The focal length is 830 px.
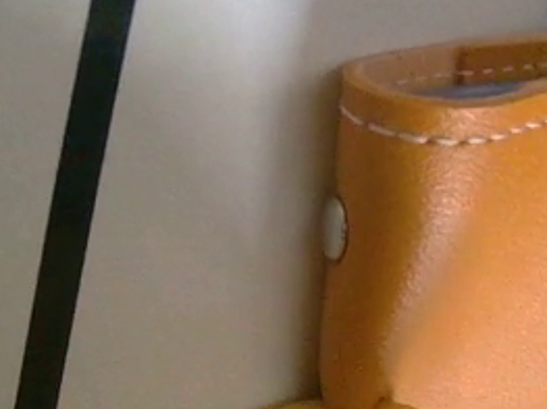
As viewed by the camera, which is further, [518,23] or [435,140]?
[518,23]

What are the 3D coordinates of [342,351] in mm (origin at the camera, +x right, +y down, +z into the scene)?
(7, 15, 87)

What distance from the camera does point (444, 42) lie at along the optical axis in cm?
9.0

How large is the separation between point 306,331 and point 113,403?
0.02m

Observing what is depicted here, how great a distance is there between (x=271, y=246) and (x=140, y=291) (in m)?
0.01

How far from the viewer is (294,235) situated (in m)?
0.09

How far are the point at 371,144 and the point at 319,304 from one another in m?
0.02

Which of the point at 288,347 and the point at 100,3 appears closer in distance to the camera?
the point at 100,3

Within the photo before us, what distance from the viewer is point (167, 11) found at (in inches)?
2.76

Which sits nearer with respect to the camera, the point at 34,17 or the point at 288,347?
the point at 34,17

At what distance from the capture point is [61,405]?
7.5cm

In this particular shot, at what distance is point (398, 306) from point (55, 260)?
0.03 m

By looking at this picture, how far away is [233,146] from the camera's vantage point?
3.10 inches

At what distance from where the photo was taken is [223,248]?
0.08 m

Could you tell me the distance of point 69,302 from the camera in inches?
2.87

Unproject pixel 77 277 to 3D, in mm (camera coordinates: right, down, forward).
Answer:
(-17, 6, 73)

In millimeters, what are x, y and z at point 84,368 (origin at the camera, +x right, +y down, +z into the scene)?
(-17, 15, 76)

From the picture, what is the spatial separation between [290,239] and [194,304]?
0.49 inches

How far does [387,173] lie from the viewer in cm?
7.7

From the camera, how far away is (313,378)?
9.5 cm
